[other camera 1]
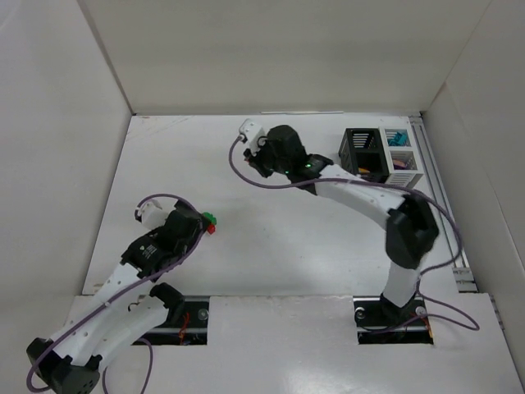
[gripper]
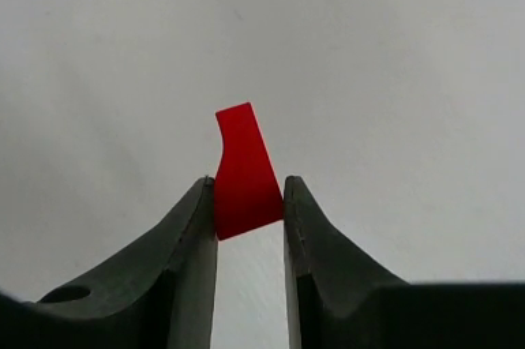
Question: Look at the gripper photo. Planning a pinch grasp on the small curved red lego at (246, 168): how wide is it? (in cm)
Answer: Side to side, the width of the small curved red lego at (246, 168) is about 1.6 cm.

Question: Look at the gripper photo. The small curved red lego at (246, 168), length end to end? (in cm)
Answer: Tip to tip, the small curved red lego at (246, 168) measures about 3.4 cm.

